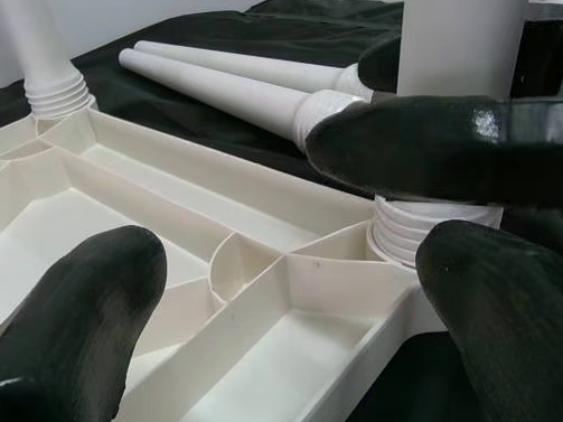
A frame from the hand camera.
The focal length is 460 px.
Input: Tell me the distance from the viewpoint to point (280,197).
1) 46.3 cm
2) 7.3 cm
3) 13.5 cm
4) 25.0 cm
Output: 4
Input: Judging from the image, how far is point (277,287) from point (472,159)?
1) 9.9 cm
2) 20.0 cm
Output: 1
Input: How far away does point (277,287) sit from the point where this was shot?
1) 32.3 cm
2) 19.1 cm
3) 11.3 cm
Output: 2
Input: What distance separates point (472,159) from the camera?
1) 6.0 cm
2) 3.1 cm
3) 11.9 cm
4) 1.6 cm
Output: 3
